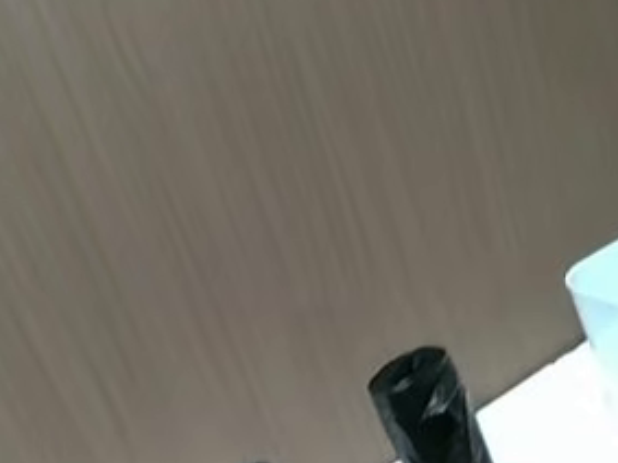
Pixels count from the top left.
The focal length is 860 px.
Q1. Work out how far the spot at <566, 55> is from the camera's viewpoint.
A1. Roughly 26.3 inches.

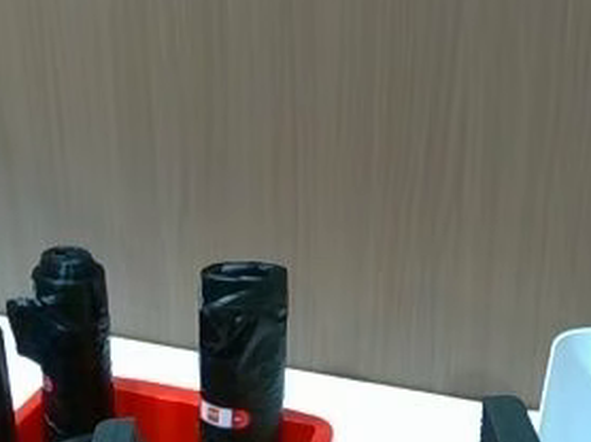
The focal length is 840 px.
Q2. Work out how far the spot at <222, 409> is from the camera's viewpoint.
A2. Roughly 17.2 inches.

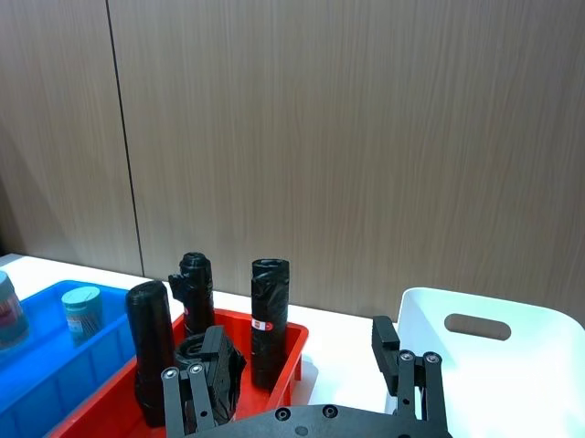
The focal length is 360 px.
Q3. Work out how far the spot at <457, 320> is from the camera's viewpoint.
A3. Roughly 22.6 inches.

